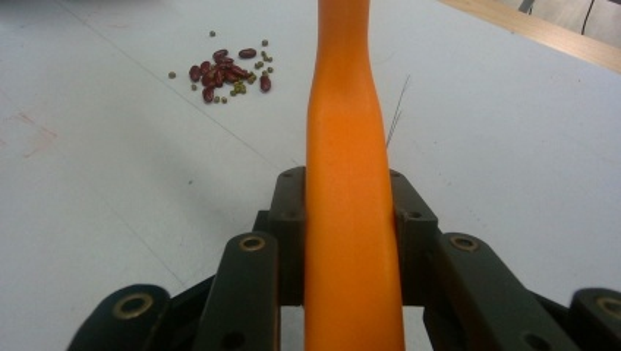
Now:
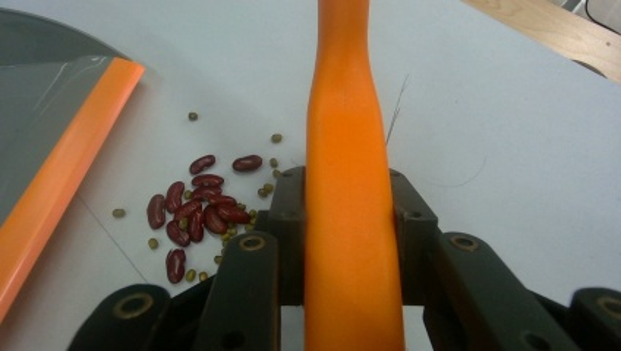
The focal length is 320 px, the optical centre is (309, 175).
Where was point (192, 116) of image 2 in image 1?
[212, 33]
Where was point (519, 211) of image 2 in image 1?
[413, 75]
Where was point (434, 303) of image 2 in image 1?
on the gripper
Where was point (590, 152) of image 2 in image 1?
[460, 50]
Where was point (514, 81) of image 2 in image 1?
[416, 17]
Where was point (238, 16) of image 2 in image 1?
out of view
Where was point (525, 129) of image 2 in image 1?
[420, 39]
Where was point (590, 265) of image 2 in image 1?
[453, 97]
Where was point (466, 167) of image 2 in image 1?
[382, 56]
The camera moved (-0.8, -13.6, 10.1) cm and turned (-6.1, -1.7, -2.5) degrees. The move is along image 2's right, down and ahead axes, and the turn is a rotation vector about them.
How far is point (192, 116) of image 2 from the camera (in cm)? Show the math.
Same point in image 1: (212, 33)
Lens distortion: small
Without the rotation = (212, 33) rotated by (6.1, 1.7, 2.5) degrees = (224, -13)
Shift in y = -13 - 116 = -129 px
Pixels from centre = -13 - 175 = -188 px
Depth = (focal length · move down - pixels from centre · move ahead) / shift = (320 · (-13.6) - (-188) · 10.1) / (-129) = (-4352 - (-1898.8)) / (-129) = -2453.2 / (-129) = 19.0 cm
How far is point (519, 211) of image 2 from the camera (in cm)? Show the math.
Same point in image 1: (413, 75)
Lens distortion: small
Without the rotation = (413, 75) rotated by (6.1, 1.7, 2.5) degrees = (433, 40)
Shift in y = 40 - 211 = -171 px
Pixels from centre = 40 - 175 = -135 px
Depth = (focal length · move down - pixels from centre · move ahead) / shift = (320 · (-13.6) - (-135) · 10.1) / (-171) = (-4352 - (-1363.5)) / (-171) = -2988.5 / (-171) = 17.5 cm
